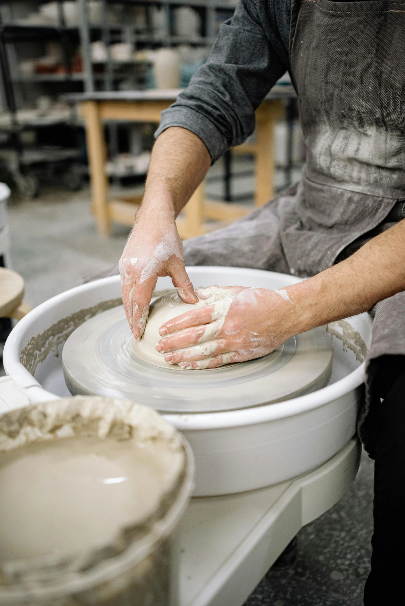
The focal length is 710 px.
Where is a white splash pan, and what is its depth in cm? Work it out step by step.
Pixel: (239, 430)
Edges: (15, 330), (355, 430)
Apparent size = sqrt((355 - 15)^2 + (430 - 330)^2) = 354 px
Physical size ≈ 50.3 cm
Distance = focal length * physical size / apparent size = 710 * 50.3 / 354 = 100.9 cm
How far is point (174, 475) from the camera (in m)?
0.79
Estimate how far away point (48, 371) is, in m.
1.33
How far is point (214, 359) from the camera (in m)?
1.13
